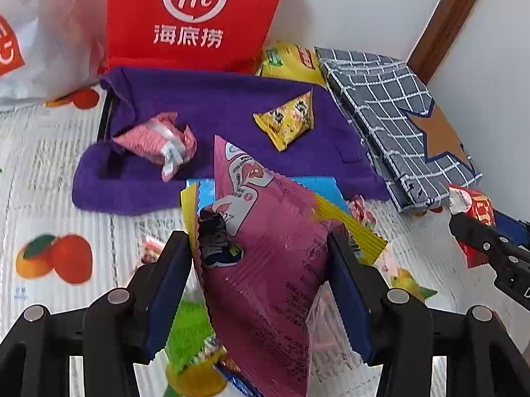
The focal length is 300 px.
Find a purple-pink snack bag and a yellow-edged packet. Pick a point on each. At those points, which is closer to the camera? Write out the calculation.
Purple-pink snack bag: at (261, 291), depth ≈ 10.0 cm
Yellow-edged packet: at (285, 123), depth ≈ 39.5 cm
Depths: 10.0 < 39.5
Closer to the camera: purple-pink snack bag
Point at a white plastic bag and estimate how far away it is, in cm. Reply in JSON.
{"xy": [32, 63], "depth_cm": 28.0}
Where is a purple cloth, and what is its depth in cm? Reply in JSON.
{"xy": [340, 158], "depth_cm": 41.0}
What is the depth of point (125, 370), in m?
0.05
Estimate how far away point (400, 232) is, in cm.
36.1
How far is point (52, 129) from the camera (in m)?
0.32
